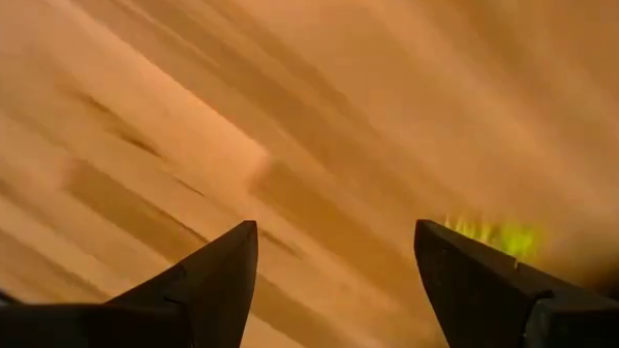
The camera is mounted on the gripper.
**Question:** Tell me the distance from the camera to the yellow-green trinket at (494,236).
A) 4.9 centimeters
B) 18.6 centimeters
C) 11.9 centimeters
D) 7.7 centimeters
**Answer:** B

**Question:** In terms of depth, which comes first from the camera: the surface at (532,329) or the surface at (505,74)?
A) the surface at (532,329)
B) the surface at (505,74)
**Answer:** A

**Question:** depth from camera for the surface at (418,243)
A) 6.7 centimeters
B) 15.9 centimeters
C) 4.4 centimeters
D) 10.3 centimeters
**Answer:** D

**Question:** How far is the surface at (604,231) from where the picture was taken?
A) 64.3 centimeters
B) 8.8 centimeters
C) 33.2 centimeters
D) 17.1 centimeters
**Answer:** D

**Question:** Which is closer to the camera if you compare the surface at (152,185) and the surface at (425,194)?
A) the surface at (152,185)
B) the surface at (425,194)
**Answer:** B

